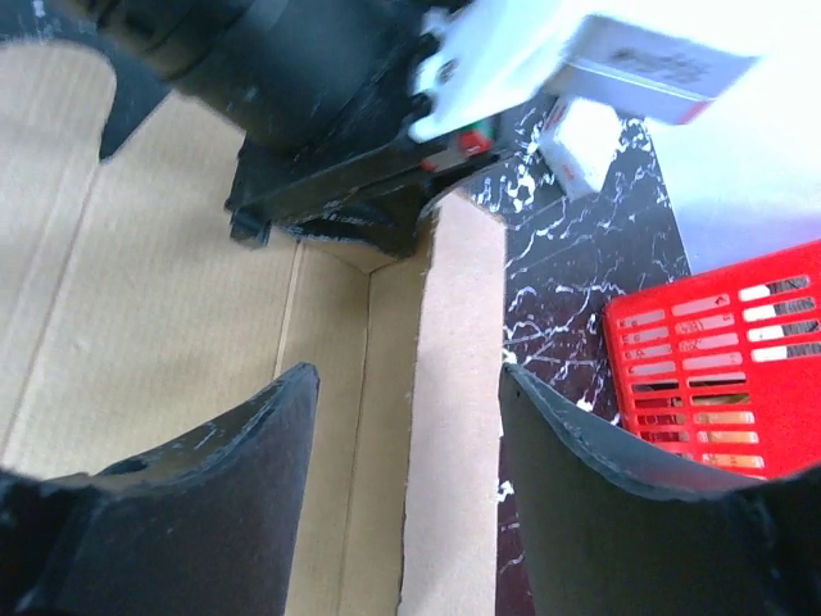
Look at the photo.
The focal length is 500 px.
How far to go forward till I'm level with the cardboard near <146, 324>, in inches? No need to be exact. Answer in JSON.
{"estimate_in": 2}

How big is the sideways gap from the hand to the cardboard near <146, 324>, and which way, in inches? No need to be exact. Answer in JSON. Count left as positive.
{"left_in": 4}

